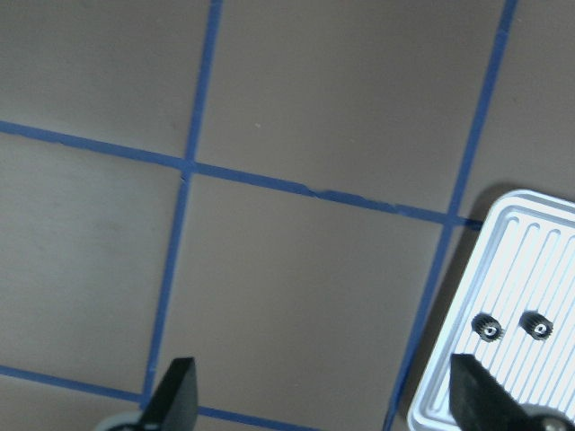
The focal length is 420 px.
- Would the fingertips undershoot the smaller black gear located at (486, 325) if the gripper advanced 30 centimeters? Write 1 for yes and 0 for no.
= 0
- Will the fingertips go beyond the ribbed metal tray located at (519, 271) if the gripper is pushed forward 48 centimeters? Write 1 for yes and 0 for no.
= 1
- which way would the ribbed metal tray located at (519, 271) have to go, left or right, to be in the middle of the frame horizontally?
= left
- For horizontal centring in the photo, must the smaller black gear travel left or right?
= left
